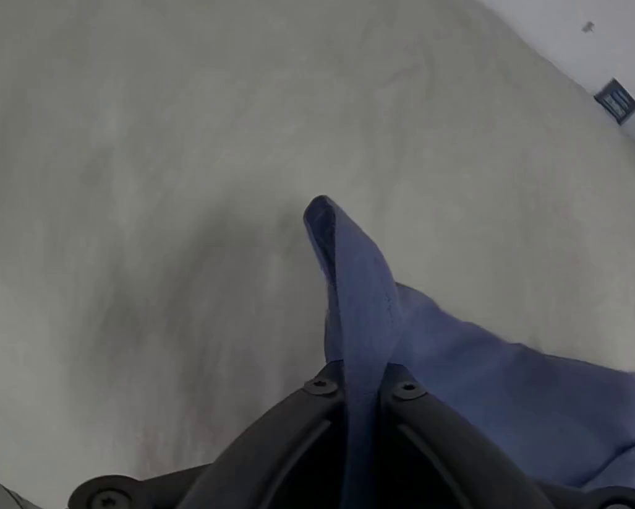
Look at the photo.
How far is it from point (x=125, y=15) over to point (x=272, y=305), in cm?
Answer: 27.4 cm.
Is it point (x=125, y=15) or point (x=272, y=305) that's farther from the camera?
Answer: Point (x=125, y=15).
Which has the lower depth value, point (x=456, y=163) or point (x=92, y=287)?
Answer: Point (x=92, y=287).
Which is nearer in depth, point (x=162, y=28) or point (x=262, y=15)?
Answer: Point (x=162, y=28).
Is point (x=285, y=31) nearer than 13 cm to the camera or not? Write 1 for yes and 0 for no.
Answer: 0
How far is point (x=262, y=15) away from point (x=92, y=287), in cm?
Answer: 29.1 cm.
